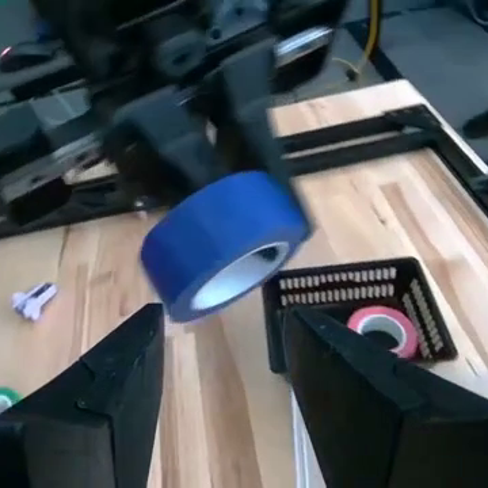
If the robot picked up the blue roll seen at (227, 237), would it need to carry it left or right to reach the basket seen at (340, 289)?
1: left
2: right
2
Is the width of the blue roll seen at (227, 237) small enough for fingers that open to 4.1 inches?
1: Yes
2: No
1
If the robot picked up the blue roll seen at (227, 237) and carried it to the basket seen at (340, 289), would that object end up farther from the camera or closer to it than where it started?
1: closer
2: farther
2
